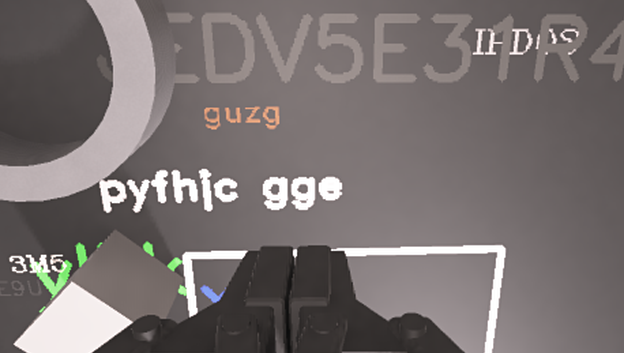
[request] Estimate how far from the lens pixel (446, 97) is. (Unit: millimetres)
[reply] around 186 mm
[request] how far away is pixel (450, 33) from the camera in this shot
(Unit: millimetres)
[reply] around 175 mm
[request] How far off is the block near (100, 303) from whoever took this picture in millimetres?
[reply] around 182 mm
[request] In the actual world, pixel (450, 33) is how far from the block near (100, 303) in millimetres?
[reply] around 166 mm
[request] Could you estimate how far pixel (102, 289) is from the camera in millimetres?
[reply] around 186 mm
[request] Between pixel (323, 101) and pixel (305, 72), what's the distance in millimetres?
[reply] around 14 mm
